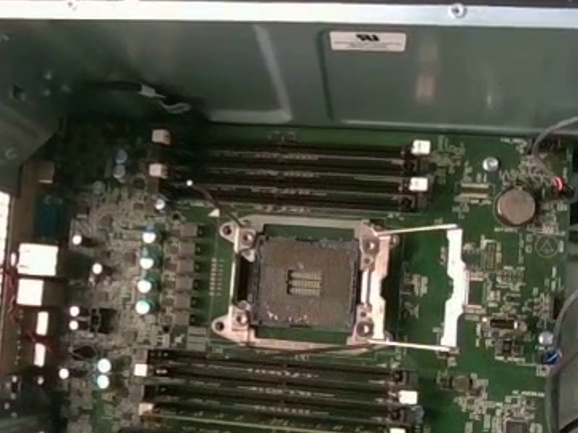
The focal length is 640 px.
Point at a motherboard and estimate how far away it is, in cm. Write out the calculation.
Location: (281, 291)
Endpoints: (35, 363), (543, 382)
Size in pixels = √((543 − 35)² + (382 − 363)²) = 508 px
Real size ≈ 28.5 cm
Depth = focal length × real size / size in pixels = 640 × 28.5 / 508 = 35.9 cm
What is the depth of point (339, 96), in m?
0.32
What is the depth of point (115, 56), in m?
0.30
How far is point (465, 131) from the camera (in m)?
0.35
